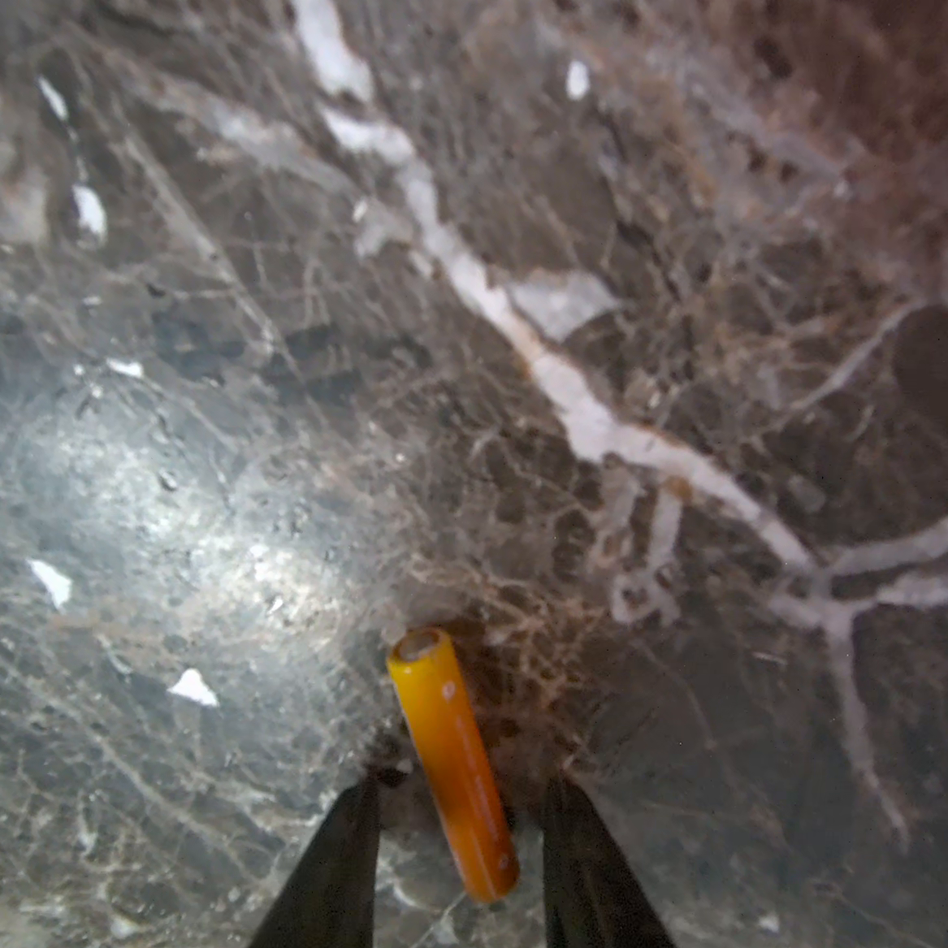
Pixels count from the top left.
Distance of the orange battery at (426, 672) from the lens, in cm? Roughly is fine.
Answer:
8
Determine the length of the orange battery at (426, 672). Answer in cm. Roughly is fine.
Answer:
4
